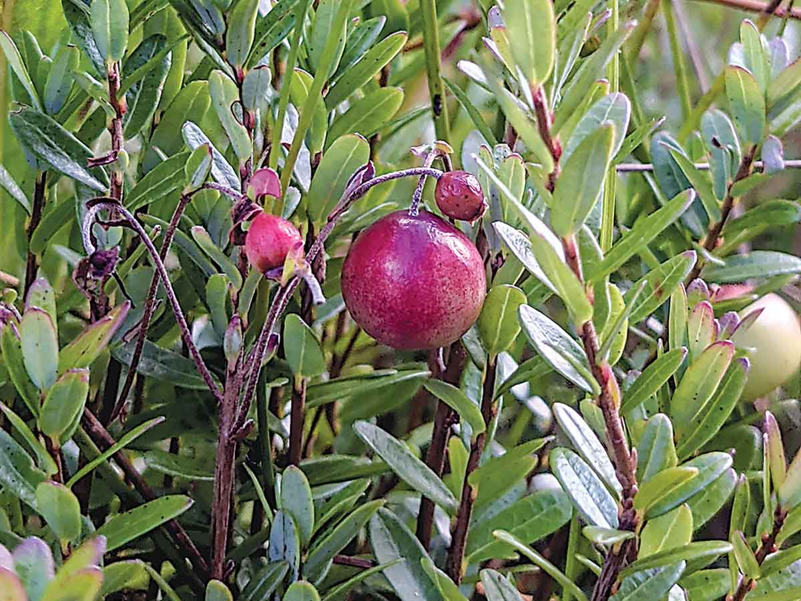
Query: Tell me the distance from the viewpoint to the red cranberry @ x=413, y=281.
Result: Approx. 14.2 cm
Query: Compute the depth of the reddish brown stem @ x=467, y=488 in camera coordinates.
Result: Approx. 15.0 cm
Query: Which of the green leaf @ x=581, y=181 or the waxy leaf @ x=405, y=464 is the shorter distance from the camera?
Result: The green leaf
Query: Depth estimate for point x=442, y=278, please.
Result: Approx. 14.1 cm
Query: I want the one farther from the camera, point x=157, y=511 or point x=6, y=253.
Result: Point x=6, y=253
